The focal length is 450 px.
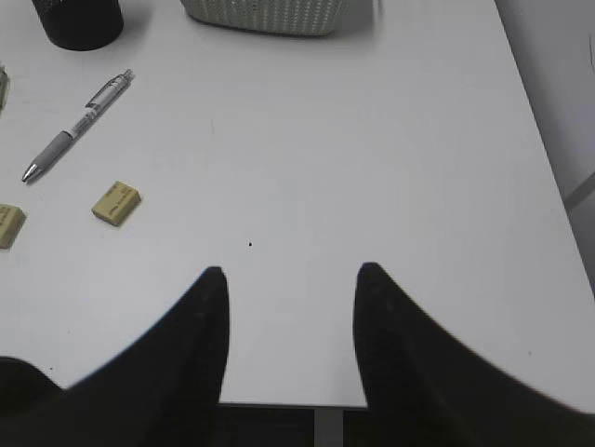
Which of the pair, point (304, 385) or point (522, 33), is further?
point (522, 33)

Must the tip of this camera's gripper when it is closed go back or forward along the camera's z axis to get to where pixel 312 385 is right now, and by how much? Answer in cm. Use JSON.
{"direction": "forward", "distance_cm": 18.7}

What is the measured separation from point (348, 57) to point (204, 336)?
0.438 metres

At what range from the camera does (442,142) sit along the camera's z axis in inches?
16.97

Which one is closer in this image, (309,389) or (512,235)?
(309,389)

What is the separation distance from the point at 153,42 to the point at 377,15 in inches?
9.77

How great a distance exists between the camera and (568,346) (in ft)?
1.113

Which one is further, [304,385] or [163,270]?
[163,270]

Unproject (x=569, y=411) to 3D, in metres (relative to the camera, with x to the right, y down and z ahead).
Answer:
(0.037, 0.028, 0.062)

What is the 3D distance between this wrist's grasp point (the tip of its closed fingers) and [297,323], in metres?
0.216

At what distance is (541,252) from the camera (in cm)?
37.9

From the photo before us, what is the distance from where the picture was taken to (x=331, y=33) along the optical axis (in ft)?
1.635

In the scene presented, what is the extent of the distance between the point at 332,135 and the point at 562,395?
27.0cm

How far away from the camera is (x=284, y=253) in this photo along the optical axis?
1.168ft

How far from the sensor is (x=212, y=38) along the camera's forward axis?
0.476 meters

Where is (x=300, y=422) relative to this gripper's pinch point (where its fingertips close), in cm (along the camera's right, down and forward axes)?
(0.2, 11.4, 17.7)

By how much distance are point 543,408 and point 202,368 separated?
2.24 inches

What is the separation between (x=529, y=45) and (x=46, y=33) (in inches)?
19.93

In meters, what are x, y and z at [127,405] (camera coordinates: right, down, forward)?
(-0.024, 0.027, 0.063)

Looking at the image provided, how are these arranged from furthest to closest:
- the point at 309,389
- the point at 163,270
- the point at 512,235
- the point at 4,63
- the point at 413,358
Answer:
the point at 4,63, the point at 512,235, the point at 163,270, the point at 309,389, the point at 413,358

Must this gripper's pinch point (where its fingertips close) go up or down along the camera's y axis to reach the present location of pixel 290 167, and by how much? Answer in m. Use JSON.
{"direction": "up", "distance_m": 0.060}

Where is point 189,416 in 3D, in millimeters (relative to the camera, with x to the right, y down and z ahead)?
(-18, 35, 76)

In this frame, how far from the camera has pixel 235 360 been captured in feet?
1.021

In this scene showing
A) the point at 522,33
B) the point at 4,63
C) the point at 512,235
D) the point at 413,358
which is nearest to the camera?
the point at 413,358

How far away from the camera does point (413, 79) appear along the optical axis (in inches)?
18.58

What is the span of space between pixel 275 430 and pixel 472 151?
0.972 feet

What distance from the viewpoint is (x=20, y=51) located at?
44.0 cm
